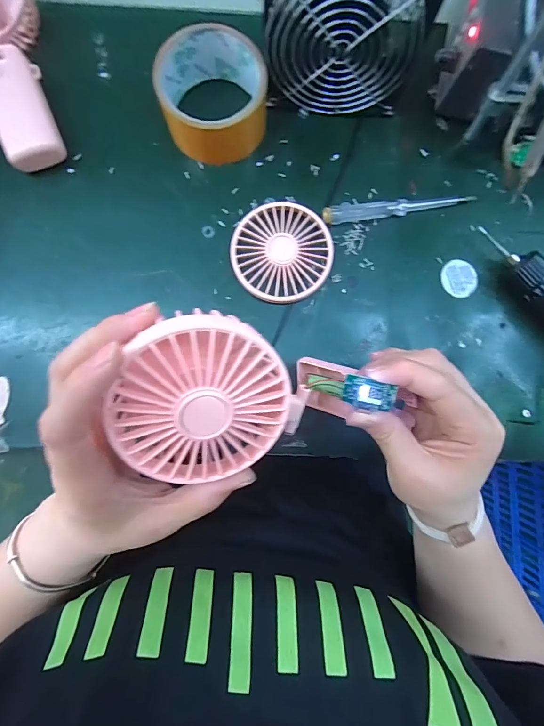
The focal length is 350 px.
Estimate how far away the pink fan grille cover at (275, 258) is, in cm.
30.9
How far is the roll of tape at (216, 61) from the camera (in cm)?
29.8
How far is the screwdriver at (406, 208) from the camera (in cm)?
31.3
